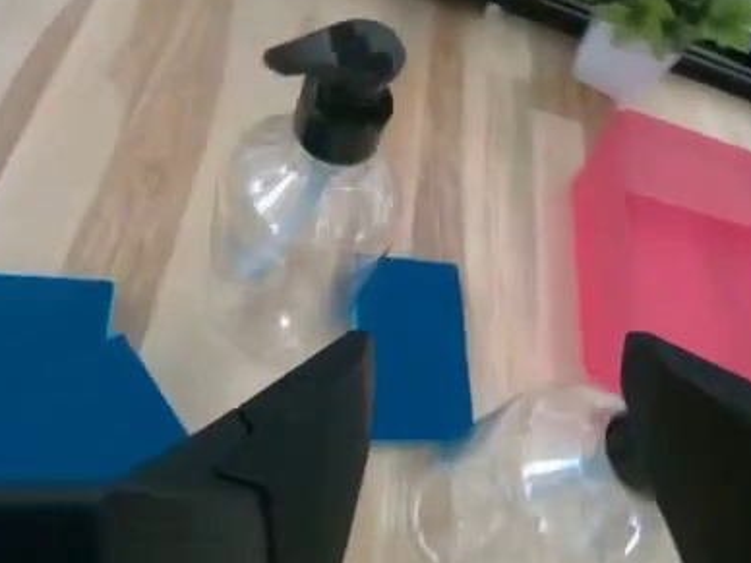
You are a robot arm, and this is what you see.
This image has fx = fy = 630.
Q1. Determine whether the bottle at (304, 188) or the black pump cap at (347, 59) is closer to the gripper's fingertip.
A1. the black pump cap

